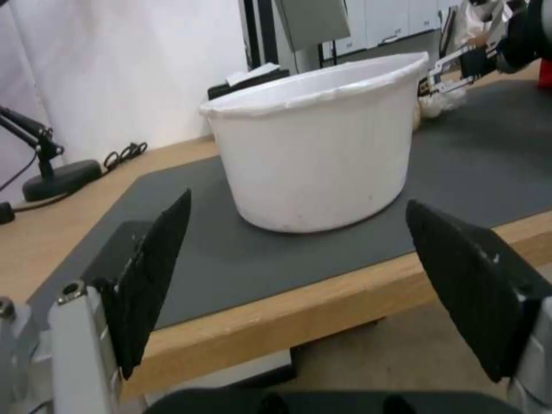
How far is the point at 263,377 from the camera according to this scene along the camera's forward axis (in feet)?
3.516

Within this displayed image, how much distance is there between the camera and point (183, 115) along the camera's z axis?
2.563 ft

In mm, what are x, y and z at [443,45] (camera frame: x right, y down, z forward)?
(1184, -868, 1959)

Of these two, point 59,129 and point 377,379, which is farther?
point 377,379

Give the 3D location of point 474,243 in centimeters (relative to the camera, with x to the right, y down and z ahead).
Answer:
(6.3, 0.8, 8.8)

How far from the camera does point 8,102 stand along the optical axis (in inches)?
27.73

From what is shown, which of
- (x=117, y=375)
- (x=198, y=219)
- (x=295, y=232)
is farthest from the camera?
(x=198, y=219)

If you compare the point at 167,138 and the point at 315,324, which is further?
the point at 167,138

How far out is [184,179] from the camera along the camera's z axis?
0.480 metres

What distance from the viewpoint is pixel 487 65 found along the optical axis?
41.1 centimetres

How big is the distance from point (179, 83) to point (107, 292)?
30.34 inches

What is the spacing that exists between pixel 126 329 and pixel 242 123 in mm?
165

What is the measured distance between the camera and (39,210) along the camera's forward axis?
20.18 inches

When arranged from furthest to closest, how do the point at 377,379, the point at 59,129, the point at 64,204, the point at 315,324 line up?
the point at 377,379, the point at 59,129, the point at 64,204, the point at 315,324

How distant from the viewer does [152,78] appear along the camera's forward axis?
0.751 metres

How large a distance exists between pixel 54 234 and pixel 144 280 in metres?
0.410

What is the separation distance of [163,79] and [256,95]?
0.482m

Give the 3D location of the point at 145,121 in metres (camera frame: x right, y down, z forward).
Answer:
(-0.365, -0.182, 0.774)

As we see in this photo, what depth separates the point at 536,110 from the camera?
16.24 inches

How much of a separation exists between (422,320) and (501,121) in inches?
36.43

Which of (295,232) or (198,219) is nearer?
(295,232)

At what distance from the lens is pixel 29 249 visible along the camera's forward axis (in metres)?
0.367

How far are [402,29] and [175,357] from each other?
10.670 feet
